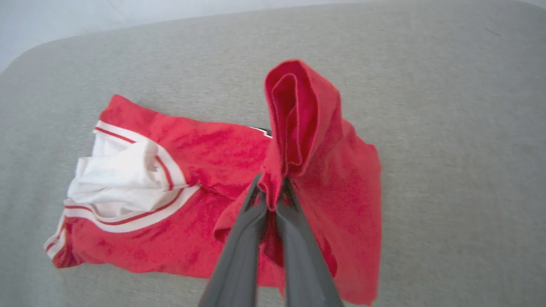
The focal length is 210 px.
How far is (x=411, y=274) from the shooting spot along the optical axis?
16.1 centimetres

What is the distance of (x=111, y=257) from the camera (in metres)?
0.195

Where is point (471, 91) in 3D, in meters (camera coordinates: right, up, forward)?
(0.207, 0.065, 0.208)

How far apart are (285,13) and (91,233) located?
0.373 meters

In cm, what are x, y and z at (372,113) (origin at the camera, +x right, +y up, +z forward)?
(10.3, 4.1, 21.3)

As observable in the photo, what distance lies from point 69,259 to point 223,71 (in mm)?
267

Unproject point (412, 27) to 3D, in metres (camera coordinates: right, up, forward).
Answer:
(0.181, 0.163, 0.261)

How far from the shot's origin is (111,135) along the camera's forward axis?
227mm

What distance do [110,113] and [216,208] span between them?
172mm

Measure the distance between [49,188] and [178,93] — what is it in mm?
201

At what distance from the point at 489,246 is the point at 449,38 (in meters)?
0.236

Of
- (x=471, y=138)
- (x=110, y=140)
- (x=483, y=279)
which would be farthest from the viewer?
(x=110, y=140)

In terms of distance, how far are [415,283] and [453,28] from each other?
30.0cm

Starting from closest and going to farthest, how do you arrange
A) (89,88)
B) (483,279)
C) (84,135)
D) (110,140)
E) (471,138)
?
1. (483,279)
2. (471,138)
3. (110,140)
4. (84,135)
5. (89,88)

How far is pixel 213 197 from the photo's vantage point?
198 millimetres

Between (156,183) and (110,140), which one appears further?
(110,140)

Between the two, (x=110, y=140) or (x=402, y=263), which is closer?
(x=402, y=263)

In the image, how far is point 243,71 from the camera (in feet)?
0.883

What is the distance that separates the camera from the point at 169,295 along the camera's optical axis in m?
0.190

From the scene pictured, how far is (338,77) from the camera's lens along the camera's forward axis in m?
0.239

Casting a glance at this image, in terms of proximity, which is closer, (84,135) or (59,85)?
(84,135)

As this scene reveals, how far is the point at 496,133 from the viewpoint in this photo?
0.187 meters

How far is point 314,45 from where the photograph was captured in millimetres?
271
